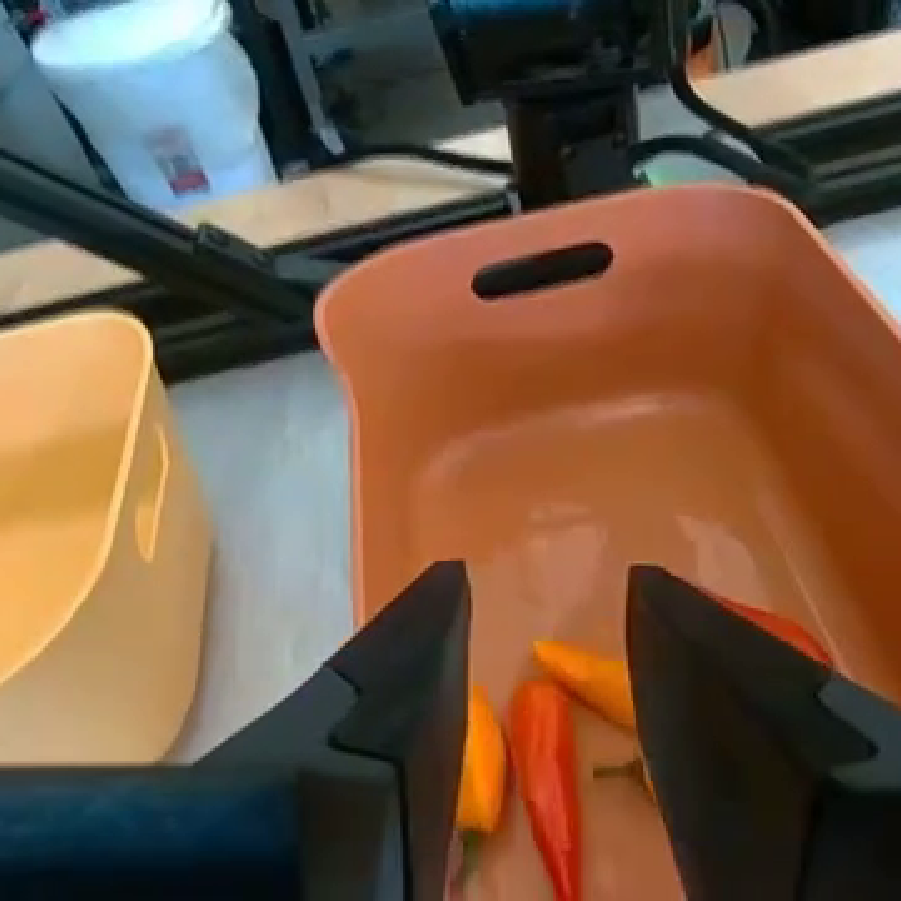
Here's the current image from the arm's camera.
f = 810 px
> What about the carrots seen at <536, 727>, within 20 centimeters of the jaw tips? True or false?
true
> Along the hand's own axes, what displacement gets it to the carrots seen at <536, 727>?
right by 0.5 centimeters, down by 8.2 centimeters and forward by 7.4 centimeters
